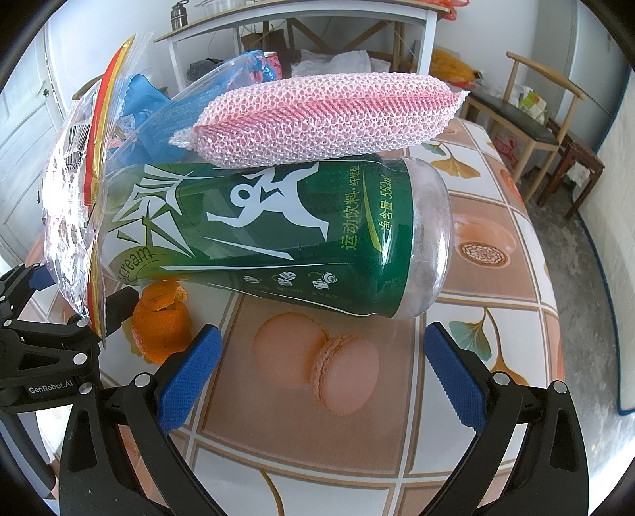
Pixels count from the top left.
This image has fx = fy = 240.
<question>Report the point-to-point distance between the surface at <507, 256> and the surface at <176, 268>.</question>
<answer>Between the surface at <507, 256> and the surface at <176, 268>, the distance is 20.1 centimetres.</answer>
<question>Between the surface at <362, 381> and the surface at <400, 390>, what's the distance?</question>
<answer>The distance separating the surface at <362, 381> and the surface at <400, 390> is roughly 1.8 centimetres.</answer>
<question>Estimate the camera's range to the surface at <176, 268>.</question>
<answer>Seen from the camera, the surface at <176, 268> lies at a depth of 9.5 centimetres.</answer>
<question>how far is the surface at <292, 63> from the surface at <208, 421> in real life</question>
<answer>Taking depth into account, the surface at <208, 421> and the surface at <292, 63> are 148.0 centimetres apart.</answer>
<question>Pick the nearer of the surface at <432, 202> and the surface at <400, 390>.</question>
<answer>Of the two, the surface at <432, 202> and the surface at <400, 390>, the one nearest the camera is the surface at <432, 202>.</answer>
